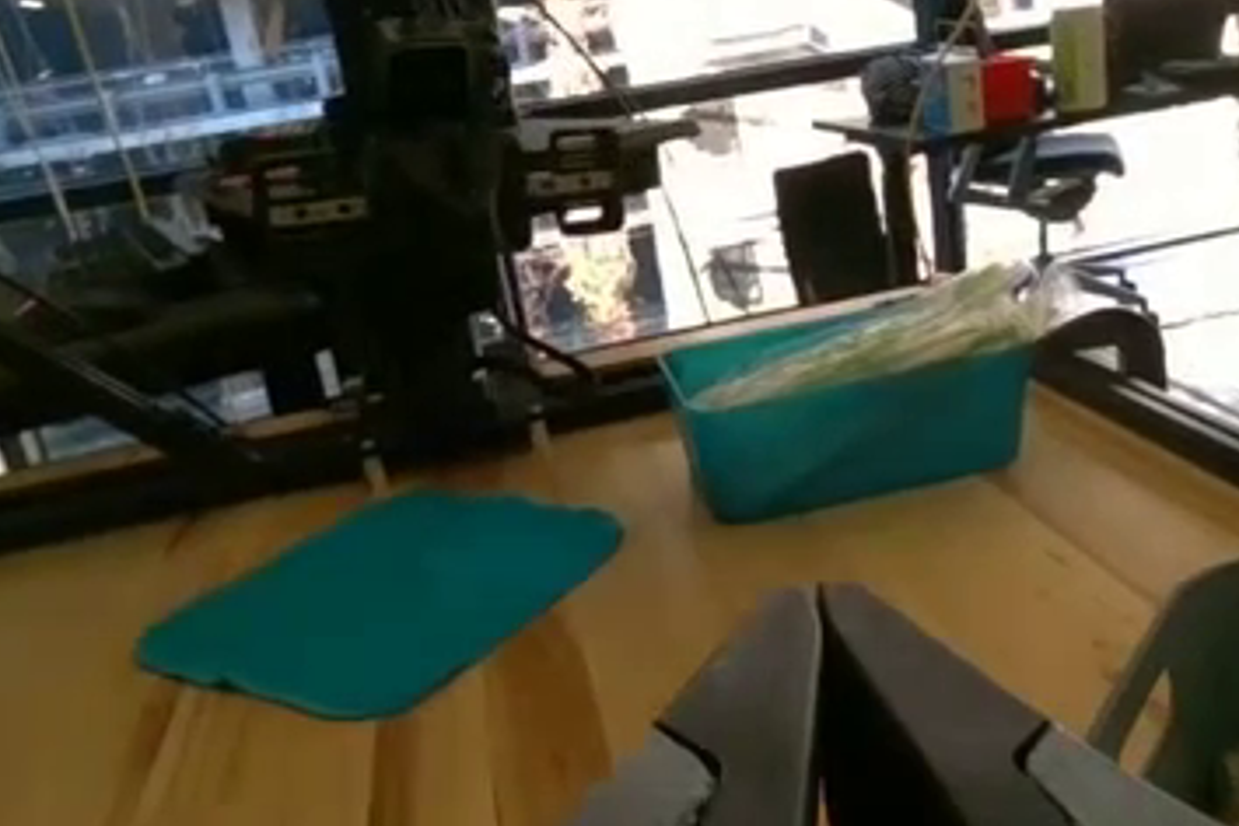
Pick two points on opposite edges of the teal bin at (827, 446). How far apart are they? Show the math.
True size ≈ 18.1 cm
Edges: (683, 442), (1028, 368)
Apparent size = √((1028 − 683)² + (442 − 368)²) = 353 px
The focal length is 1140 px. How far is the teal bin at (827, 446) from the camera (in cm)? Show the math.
Depth = focal length × true size ÷ apparent size = 1140 × 18.1 ÷ 353 = 58.5 cm
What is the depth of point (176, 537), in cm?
67.3
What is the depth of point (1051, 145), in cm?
329.7
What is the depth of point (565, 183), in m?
0.59
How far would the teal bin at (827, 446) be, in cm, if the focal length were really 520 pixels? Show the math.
Depth = focal length × true size ÷ apparent size = 520 × 18.1 ÷ 353 = 26.7 cm
